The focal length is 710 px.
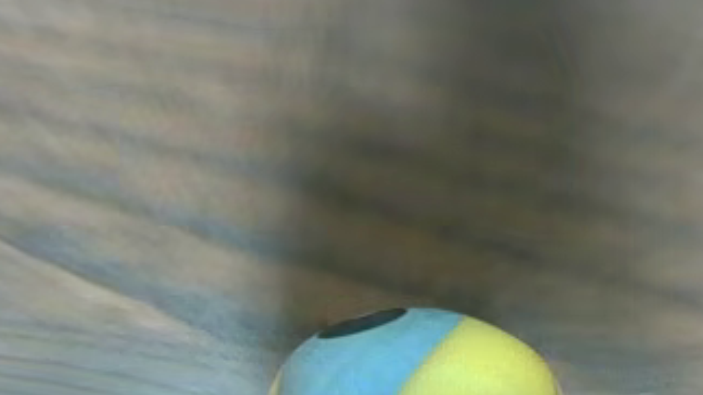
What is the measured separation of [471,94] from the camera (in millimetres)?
162

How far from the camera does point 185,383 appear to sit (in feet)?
0.513

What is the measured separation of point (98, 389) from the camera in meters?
0.157

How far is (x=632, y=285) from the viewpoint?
0.506 feet

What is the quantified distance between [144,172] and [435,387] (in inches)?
4.09

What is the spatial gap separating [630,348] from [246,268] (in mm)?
87

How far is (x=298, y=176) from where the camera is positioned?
16.2cm

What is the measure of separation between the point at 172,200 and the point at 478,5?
84 millimetres

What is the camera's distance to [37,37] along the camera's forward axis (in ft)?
0.556

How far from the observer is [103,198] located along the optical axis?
0.163 meters

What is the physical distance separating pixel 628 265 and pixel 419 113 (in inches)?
2.31

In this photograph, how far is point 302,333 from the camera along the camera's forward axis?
157 millimetres

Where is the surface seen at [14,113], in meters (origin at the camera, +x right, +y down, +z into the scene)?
(-0.077, -0.019, 0.167)

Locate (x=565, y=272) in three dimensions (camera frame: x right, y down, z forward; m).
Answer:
(0.048, 0.017, 0.155)

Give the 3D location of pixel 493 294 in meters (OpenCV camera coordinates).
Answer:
(0.032, 0.022, 0.156)

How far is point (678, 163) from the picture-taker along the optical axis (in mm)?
158

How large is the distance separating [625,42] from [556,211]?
0.145 ft

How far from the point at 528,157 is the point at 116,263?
3.77 inches
